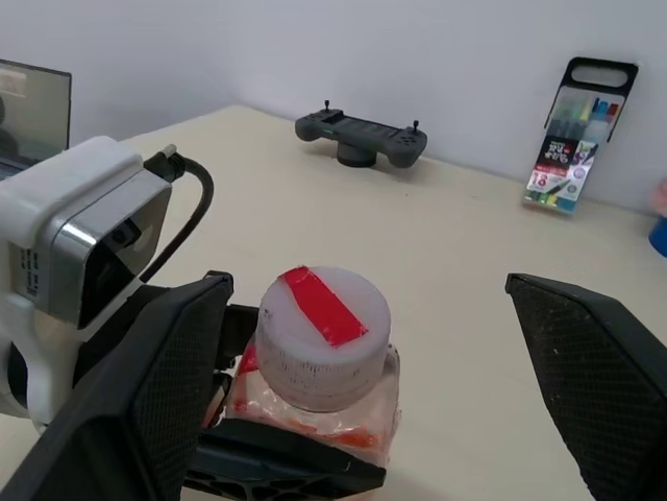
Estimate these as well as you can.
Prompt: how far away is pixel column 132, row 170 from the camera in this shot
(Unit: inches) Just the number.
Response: 5.2

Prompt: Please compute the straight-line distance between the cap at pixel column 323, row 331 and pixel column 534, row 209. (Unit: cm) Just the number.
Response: 57.1

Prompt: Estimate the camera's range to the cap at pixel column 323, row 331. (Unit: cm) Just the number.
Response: 10.8

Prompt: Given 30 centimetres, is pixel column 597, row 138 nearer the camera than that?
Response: No.

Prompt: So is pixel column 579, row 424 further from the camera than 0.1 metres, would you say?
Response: No.

